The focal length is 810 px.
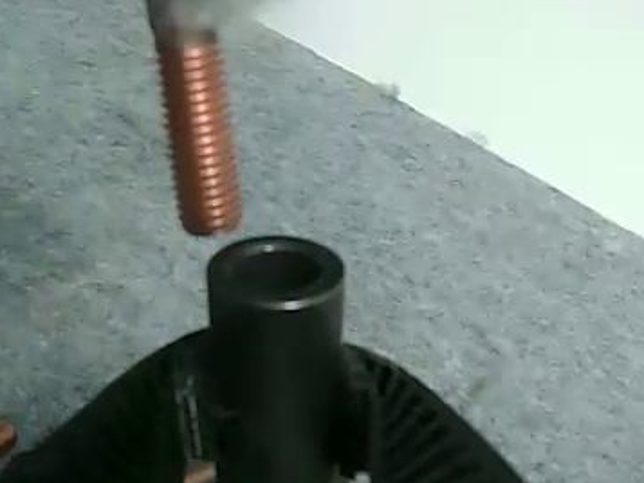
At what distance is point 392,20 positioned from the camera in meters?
0.472

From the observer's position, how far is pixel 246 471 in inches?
4.43

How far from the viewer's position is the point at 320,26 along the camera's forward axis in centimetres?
49.8

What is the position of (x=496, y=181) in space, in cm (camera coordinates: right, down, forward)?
(9.5, -3.3, 44.2)

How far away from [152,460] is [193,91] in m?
0.044

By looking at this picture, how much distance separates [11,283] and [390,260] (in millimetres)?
155

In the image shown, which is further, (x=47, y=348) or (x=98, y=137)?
(x=98, y=137)

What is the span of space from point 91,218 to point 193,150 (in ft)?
0.734

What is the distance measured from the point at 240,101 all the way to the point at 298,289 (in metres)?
0.325

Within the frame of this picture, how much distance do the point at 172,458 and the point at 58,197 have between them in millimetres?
241

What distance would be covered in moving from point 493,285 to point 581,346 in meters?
0.044

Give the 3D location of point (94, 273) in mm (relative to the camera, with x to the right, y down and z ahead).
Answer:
(-81, 11, 290)

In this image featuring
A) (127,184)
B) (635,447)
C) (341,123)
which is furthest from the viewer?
(341,123)

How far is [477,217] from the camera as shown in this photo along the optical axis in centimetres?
40.6

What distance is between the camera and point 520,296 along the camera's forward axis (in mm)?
361

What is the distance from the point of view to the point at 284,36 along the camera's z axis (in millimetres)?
509

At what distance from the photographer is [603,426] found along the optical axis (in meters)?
0.310

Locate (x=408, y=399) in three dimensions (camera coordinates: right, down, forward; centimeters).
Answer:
(1.2, 2.1, 10.9)

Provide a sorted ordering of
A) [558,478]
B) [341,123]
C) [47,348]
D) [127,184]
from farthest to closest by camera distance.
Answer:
1. [341,123]
2. [127,184]
3. [558,478]
4. [47,348]

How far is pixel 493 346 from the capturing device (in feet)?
1.075

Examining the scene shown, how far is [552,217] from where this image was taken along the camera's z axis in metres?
0.429

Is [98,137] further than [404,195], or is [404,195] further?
[404,195]
